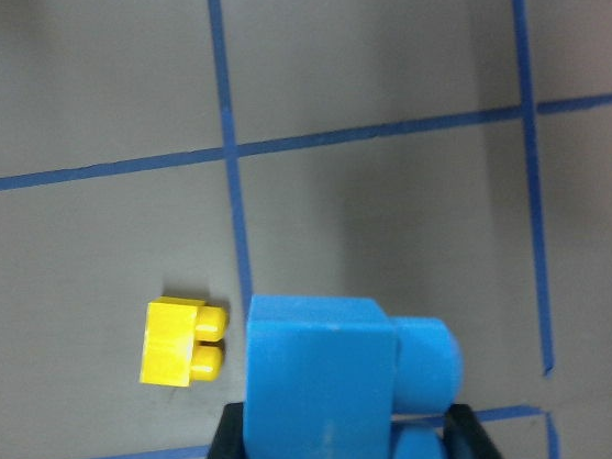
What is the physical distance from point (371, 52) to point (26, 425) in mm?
418

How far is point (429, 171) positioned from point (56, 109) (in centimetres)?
30.5

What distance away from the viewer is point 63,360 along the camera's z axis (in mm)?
420

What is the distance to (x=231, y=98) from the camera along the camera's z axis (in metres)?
0.415

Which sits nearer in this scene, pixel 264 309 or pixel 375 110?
pixel 264 309

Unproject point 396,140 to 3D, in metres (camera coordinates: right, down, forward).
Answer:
(0.073, -0.073, 0.414)

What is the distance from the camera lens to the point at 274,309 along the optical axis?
0.136 metres

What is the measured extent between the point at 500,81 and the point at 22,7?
389 millimetres

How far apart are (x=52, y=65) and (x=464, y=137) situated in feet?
1.106

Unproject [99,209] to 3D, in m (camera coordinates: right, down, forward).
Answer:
(-0.168, -0.016, 0.417)

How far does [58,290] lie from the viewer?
16.48 inches

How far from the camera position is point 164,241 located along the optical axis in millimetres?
417

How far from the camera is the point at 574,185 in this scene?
0.413 meters

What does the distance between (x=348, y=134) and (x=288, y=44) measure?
3.41 inches

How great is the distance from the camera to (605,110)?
0.410 meters

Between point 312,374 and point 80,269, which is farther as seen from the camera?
point 80,269

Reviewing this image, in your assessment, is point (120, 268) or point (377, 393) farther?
point (120, 268)

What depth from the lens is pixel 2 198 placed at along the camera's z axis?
418 millimetres

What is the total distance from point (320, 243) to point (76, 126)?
218mm

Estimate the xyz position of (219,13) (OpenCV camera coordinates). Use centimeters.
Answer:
(-6.9, -17.3, 41.4)

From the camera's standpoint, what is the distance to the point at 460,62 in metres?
0.413
